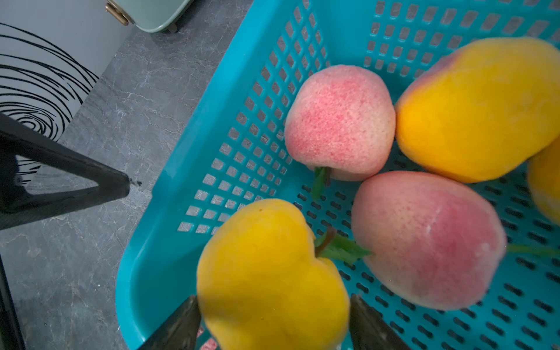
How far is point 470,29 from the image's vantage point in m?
0.122

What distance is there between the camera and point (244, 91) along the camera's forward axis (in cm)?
12.3

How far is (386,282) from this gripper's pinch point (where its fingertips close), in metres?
0.068

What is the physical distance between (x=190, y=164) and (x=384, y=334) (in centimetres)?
11.4

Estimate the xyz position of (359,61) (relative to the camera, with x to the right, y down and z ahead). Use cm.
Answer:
(7.8, -9.6, 17.8)

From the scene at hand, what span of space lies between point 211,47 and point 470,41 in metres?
0.277

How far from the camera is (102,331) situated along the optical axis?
0.776 ft

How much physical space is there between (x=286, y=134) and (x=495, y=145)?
0.115 m

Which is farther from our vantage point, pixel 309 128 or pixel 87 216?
pixel 87 216

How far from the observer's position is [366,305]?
3.21 inches

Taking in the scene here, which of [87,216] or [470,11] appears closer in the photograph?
[470,11]

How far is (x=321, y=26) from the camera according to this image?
151 mm

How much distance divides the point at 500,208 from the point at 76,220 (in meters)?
0.486

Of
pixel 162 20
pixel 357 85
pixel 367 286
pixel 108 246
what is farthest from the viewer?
pixel 162 20

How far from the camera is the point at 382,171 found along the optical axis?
17.2cm

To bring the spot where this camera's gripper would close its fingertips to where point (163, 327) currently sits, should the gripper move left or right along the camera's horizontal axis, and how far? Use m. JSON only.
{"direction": "left", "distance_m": 0.040}

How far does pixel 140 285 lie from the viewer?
0.350 feet

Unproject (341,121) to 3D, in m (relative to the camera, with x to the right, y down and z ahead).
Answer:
(0.039, -0.029, 0.114)

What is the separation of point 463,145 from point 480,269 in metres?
0.060

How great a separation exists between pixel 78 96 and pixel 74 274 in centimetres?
33.1

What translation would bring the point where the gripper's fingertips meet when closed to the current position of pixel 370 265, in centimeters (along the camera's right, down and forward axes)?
(5.8, 0.1, 2.5)

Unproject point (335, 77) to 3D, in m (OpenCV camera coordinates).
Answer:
(0.038, -0.056, 0.121)

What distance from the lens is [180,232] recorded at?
0.122 m

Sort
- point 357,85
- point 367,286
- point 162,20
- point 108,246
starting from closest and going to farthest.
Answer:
point 357,85, point 367,286, point 108,246, point 162,20

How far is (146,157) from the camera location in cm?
27.3

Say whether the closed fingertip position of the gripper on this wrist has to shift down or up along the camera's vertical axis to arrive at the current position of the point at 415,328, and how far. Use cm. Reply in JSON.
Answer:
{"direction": "down", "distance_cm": 5.3}

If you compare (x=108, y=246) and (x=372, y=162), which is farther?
(x=108, y=246)
